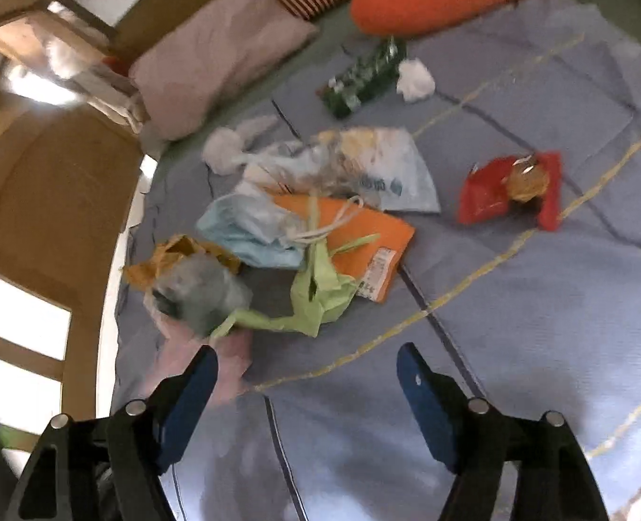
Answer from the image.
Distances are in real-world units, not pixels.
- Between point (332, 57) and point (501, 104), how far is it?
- 35.1cm
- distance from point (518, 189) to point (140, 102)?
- 99.2cm
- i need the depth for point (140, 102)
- 69.6cm
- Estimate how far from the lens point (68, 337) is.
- 35.6cm
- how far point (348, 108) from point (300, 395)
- 31.2cm
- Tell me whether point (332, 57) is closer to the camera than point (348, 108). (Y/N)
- N
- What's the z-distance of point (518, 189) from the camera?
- 15.5cm
